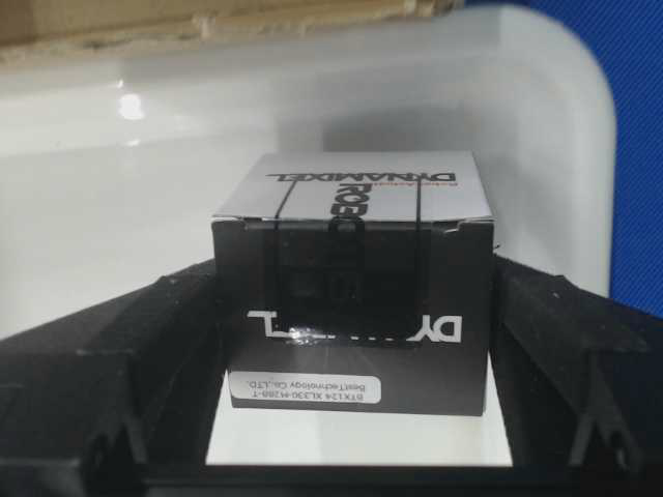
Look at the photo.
Query: Which has the lower depth value, the box at (352, 300) or the spot at (26, 197)?
Result: The box at (352, 300) is the nearer one.
Query: Tell me the distance between the box at (352, 300) and the spot at (138, 256).
Result: Best guess: 9.2 centimeters.
Query: Depth to the spot at (25, 295), please.
Result: I'd estimate 21.0 centimeters.
Query: I want to know how far the white tray at (125, 176) is from the camera.
Result: Roughly 19.8 centimeters.
Query: Figure out whether the spot at (35, 405) or the spot at (138, 256) is nearer the camera.
Result: The spot at (35, 405), by the look of it.
Query: Is the gap between the camera and the spot at (85, 229) smaller than 9 centimeters?
Result: No
